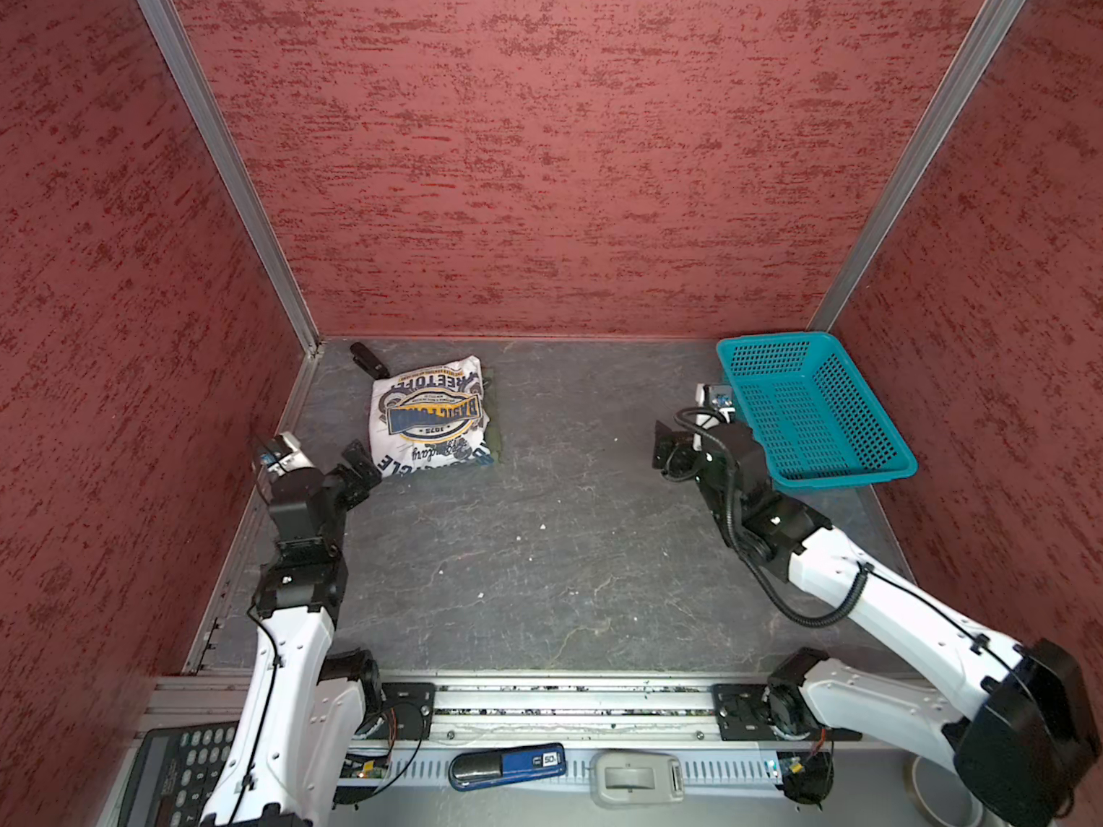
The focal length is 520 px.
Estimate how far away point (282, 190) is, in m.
0.981
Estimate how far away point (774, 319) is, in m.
1.234
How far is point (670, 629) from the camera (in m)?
0.835
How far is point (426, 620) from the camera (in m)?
0.836
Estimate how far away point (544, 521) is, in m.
0.952
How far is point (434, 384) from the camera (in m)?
1.056
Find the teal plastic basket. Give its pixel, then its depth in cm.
(801, 396), 114.2 cm
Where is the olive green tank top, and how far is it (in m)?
(487, 376), 1.132 m
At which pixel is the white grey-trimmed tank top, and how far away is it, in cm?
(422, 417), 99.5 cm
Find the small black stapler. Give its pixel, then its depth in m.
(362, 357), 1.163 m
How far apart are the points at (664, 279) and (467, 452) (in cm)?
56.5
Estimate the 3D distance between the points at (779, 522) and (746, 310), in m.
0.736
